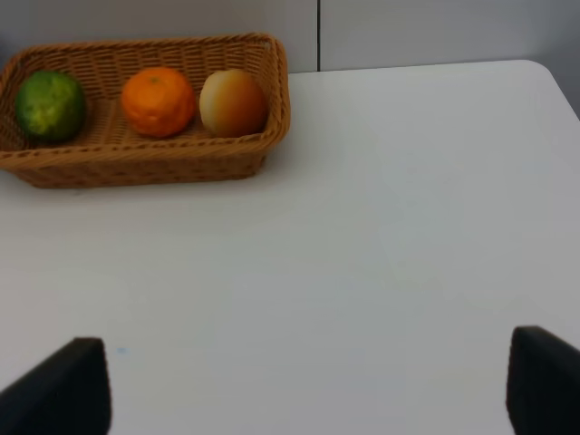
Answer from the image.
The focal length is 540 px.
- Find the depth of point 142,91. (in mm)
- About 538 mm.
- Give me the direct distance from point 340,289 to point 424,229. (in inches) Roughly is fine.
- Best guess: 4 in.
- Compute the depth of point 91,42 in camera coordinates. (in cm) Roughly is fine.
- Roughly 60 cm from the viewpoint.
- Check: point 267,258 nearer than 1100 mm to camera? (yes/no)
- yes
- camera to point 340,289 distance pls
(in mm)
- Estimated at 453 mm.
